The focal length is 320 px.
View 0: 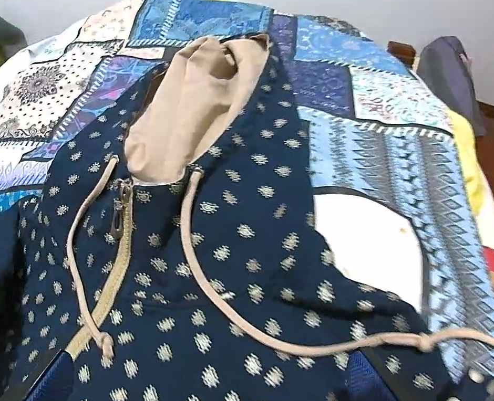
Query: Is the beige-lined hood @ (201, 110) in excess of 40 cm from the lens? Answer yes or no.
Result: No
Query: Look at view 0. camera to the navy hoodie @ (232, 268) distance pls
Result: 22.3 cm
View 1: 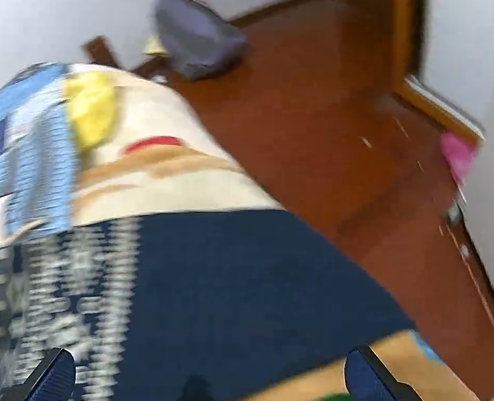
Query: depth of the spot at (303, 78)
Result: 122.4 cm
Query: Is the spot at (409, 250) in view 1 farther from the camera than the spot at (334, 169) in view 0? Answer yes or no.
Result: Yes
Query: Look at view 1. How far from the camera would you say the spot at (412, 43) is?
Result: 84.5 cm
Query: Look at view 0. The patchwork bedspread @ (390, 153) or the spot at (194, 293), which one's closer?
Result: The spot at (194, 293)
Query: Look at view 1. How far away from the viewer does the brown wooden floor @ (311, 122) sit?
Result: 106.5 cm
